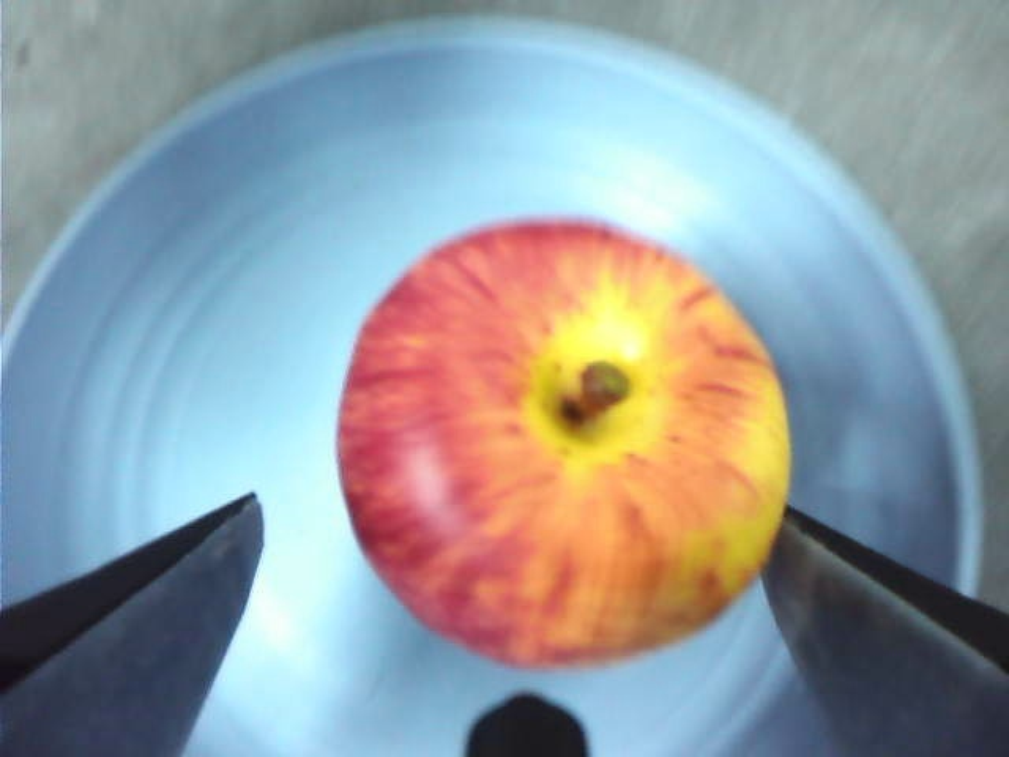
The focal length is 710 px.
What's the 3D distance the plate at (237, 237) to the apple at (552, 443)? A rough figure will do.
~12cm
Any idea how wide the apple is? A rough figure will do.
Probably around 6cm.
I want to know how far the apple is from the camera. A rough figure will do.
Close to 9cm.
